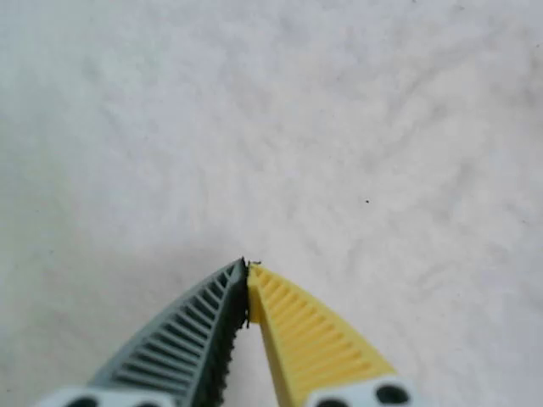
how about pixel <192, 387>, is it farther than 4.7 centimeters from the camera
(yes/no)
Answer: yes
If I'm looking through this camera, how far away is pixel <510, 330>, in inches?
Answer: 5.3 inches
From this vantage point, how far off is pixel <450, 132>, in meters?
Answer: 0.150 meters
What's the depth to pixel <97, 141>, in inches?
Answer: 6.3 inches
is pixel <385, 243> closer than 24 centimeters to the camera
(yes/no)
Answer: yes
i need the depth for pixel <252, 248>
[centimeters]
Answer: 14.6 centimeters
